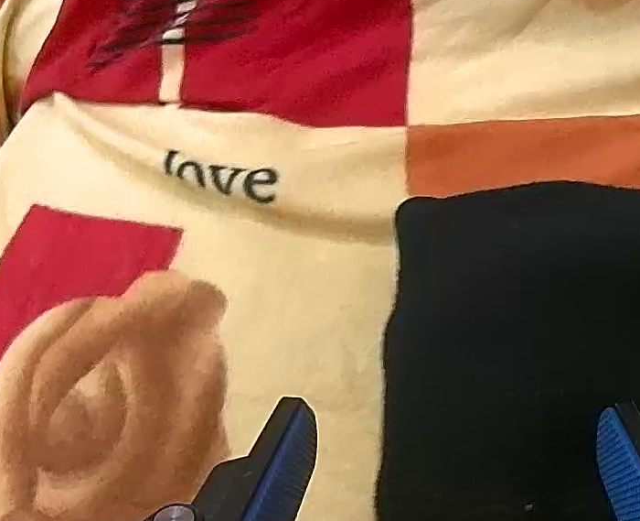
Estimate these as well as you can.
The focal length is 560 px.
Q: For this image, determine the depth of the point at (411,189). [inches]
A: 8.7 inches
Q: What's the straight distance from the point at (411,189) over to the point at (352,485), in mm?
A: 116 millimetres
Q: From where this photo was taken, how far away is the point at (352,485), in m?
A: 0.162 metres
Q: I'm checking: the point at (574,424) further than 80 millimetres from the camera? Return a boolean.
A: true
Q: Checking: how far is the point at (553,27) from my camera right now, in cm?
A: 25.7 centimetres
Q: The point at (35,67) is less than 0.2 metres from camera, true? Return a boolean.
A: false
